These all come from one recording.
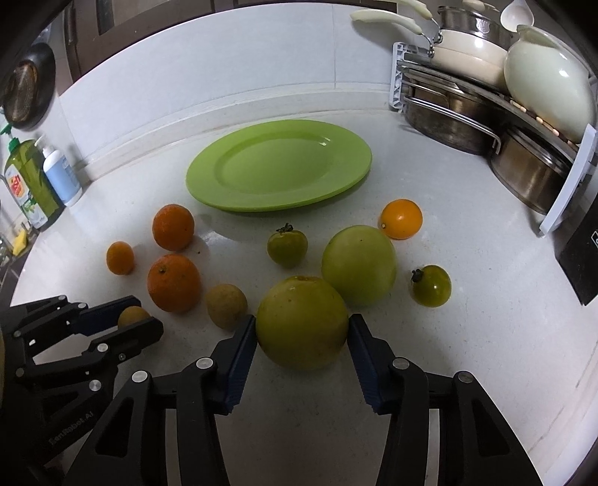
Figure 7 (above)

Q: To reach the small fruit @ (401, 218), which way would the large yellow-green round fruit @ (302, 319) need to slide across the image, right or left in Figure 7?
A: right
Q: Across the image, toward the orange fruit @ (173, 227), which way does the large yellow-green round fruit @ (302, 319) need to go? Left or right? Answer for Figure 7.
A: left
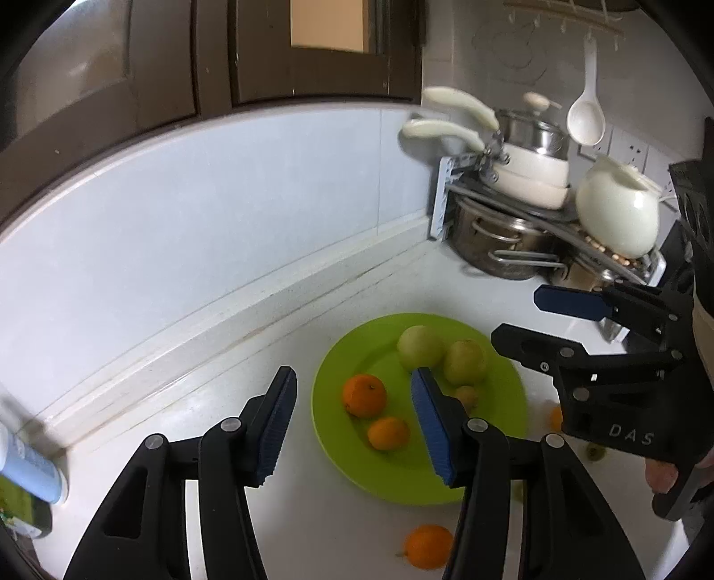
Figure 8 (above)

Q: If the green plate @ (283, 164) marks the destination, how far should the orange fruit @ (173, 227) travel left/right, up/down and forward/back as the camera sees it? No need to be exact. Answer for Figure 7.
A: 85 mm to the right, 86 mm up, 91 mm forward
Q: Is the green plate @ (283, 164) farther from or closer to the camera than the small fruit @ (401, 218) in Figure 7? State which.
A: farther
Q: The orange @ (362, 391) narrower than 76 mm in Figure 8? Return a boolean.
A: true
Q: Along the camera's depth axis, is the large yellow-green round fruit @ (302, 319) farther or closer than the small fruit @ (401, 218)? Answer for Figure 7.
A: closer
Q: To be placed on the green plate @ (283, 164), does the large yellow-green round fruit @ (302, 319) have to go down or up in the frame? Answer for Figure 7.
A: up
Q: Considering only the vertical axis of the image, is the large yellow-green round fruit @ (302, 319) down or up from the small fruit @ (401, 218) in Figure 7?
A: down
